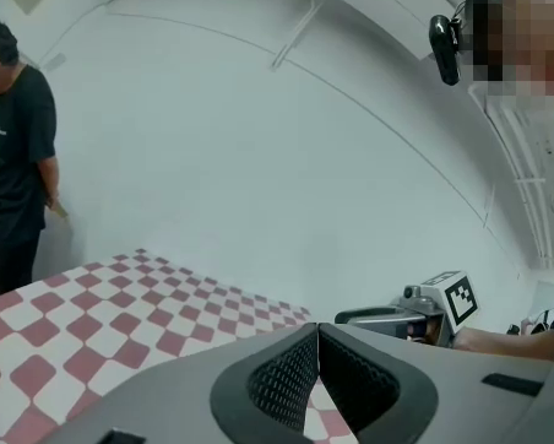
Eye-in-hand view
How far does point (173, 151) lie from the point of view of this shot? (Unit: m) Leave out the unit.
0.940
Pick the nearer of point (412, 369) and point (384, 160).
point (412, 369)
Looking at this photo, would you say point (223, 304) is nearer to the camera than point (411, 245)? Return a boolean.
true
Compare the depth of point (211, 207) and point (186, 374). Which is farther?
point (211, 207)
What distance separates point (411, 245) from point (211, 207)? (Unit: m) Leave out the unit.
1.360
